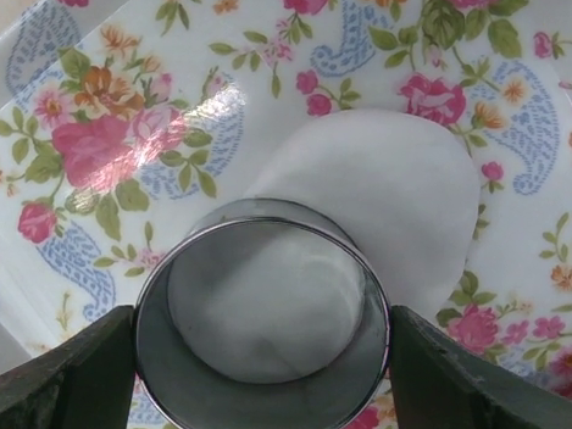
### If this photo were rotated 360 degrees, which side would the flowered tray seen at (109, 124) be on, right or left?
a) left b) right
a

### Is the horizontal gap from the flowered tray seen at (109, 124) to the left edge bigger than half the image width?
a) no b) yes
a

